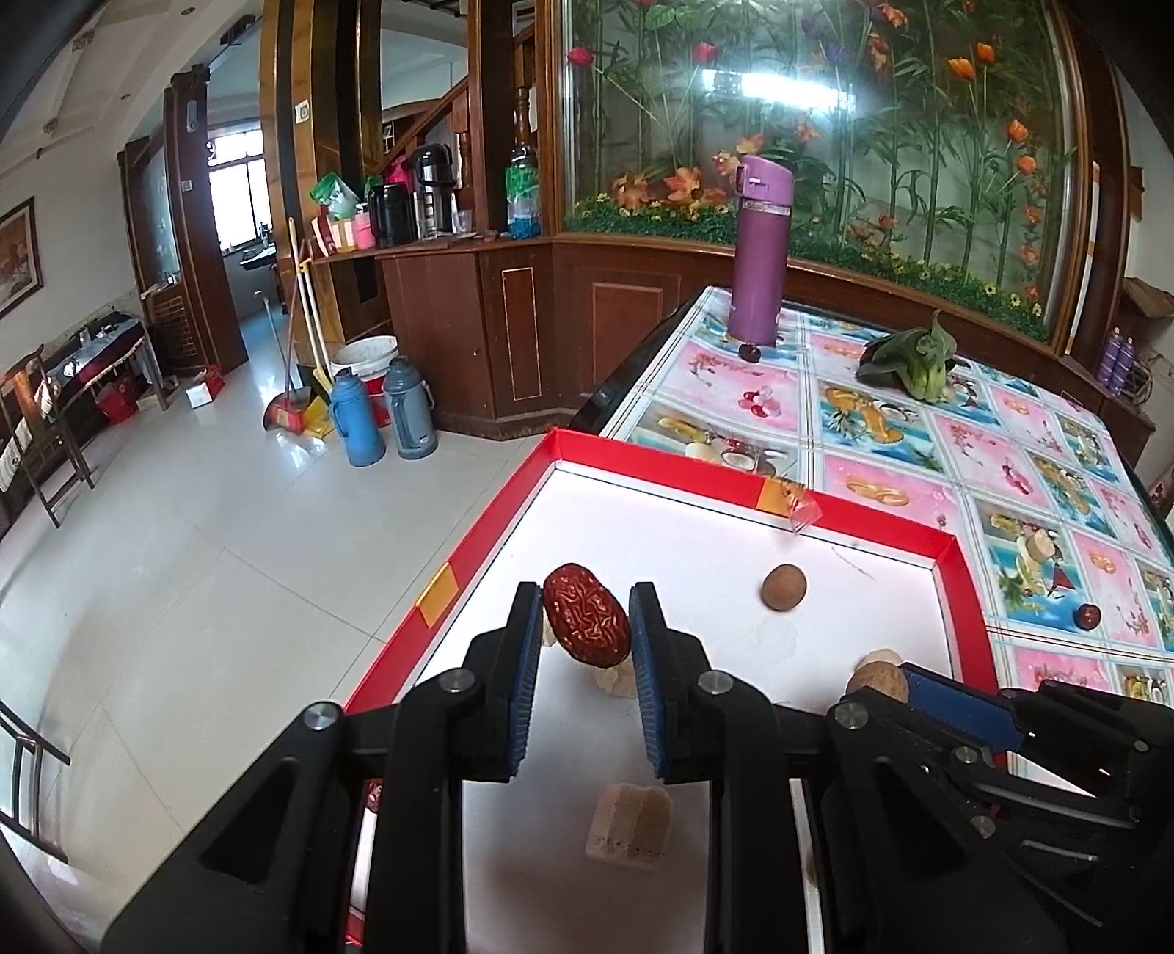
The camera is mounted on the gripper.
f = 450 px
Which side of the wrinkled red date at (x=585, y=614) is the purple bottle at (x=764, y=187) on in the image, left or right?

right

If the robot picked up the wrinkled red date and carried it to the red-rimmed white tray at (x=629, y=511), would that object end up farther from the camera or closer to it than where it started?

farther

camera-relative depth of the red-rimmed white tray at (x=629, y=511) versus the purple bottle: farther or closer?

closer

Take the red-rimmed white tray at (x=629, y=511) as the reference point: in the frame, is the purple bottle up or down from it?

up

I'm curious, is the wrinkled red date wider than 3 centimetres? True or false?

false

